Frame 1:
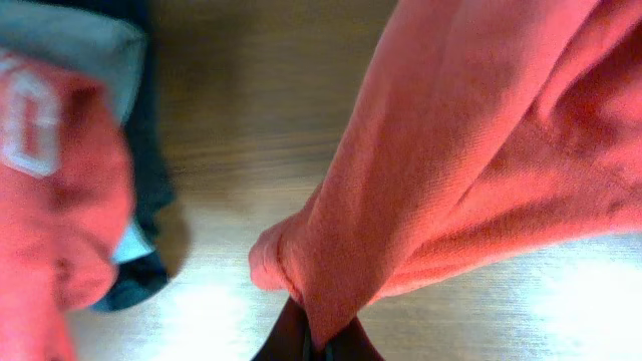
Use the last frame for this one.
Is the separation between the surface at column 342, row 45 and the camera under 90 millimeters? No.
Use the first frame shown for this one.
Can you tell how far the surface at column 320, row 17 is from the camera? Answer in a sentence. The camera is 206 millimeters from the surface at column 320, row 17.
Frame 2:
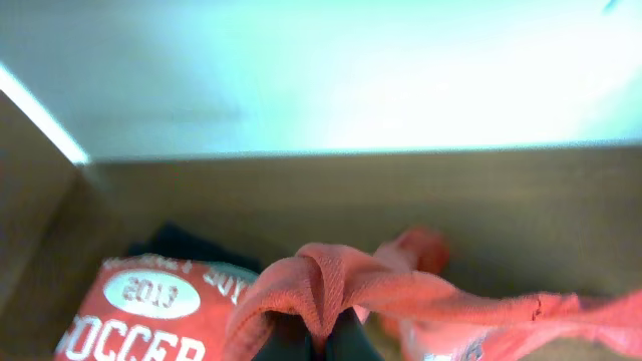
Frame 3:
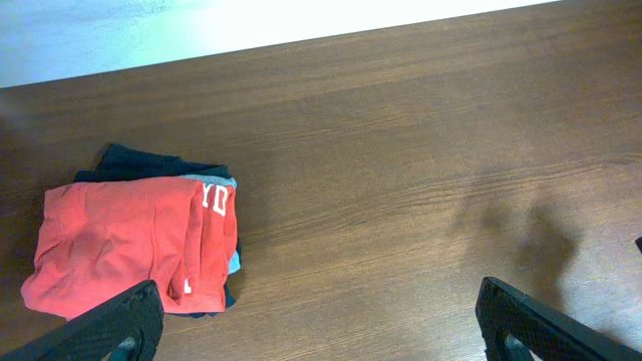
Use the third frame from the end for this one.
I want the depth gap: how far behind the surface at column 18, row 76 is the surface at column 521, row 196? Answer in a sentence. I'd say 52 millimeters.
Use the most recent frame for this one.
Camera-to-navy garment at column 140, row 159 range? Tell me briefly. 570 millimeters.
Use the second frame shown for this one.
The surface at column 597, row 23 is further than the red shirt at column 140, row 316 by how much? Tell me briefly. by 97 millimeters
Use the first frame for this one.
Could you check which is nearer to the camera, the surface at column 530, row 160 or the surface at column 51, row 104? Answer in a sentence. The surface at column 51, row 104 is the nearer one.
